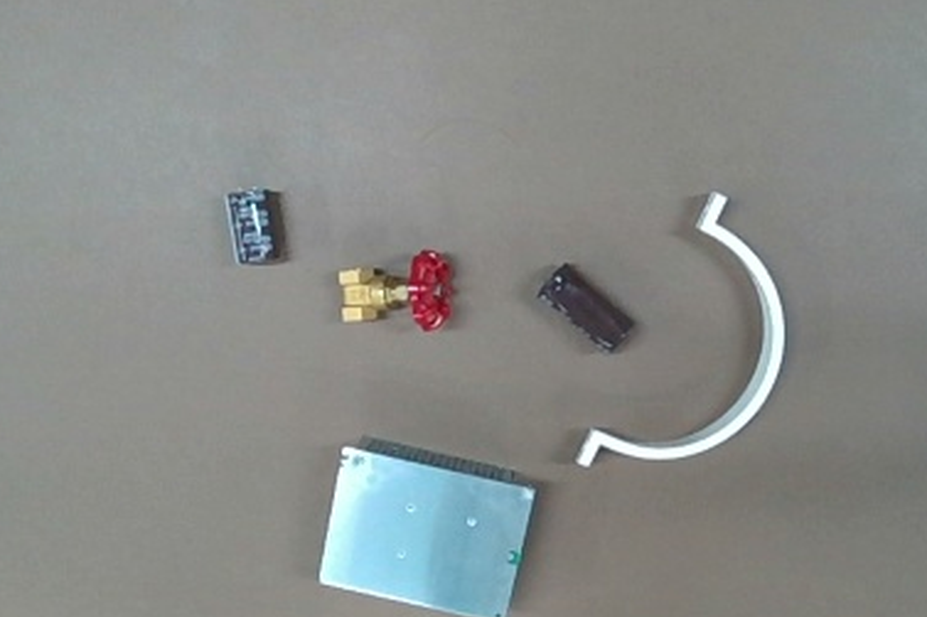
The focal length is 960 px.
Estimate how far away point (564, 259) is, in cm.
64.0
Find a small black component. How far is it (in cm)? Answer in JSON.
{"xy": [566, 291], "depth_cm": 62.3}
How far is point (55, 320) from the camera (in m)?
0.67
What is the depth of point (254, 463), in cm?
67.6
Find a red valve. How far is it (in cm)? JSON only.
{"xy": [431, 276], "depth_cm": 61.0}
